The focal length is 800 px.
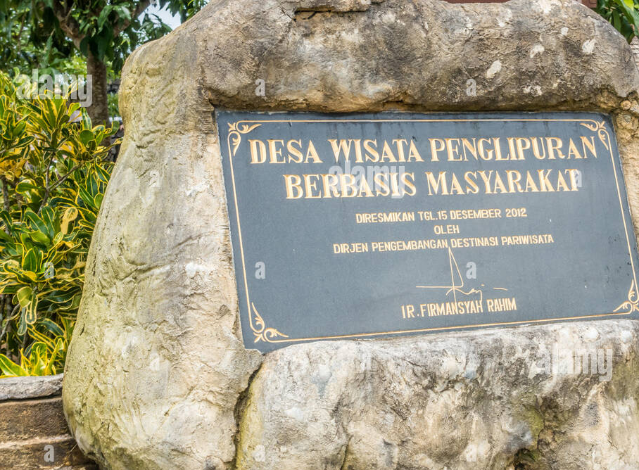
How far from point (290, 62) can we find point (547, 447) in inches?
60.9

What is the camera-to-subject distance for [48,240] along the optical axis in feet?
11.6

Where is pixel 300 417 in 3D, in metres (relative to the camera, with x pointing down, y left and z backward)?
(0.53, 0.05, -2.36)

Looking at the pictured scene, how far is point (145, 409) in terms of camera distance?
243 cm

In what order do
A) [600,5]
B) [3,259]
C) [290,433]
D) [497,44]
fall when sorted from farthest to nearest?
[600,5] → [3,259] → [497,44] → [290,433]

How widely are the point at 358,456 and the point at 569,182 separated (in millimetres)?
1282

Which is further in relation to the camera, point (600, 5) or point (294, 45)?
point (600, 5)

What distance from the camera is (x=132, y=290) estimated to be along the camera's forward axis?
8.38 feet

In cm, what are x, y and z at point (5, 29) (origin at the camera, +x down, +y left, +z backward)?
(-212, 323, -840)

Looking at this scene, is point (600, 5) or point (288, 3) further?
point (600, 5)

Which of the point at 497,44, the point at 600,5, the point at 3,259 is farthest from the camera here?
the point at 600,5

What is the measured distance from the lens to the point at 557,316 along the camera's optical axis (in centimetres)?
278

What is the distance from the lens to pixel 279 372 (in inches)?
94.4

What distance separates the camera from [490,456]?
8.52 feet

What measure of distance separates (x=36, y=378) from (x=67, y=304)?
2.23ft

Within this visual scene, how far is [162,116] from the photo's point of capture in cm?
259

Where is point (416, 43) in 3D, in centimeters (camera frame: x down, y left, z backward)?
(-66, -33, -273)

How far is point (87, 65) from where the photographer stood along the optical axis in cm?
699

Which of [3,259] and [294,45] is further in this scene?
[3,259]

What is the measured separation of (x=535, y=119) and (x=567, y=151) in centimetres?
17

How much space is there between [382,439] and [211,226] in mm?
836

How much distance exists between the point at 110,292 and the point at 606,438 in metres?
1.73

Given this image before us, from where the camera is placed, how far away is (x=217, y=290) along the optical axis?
8.07 feet
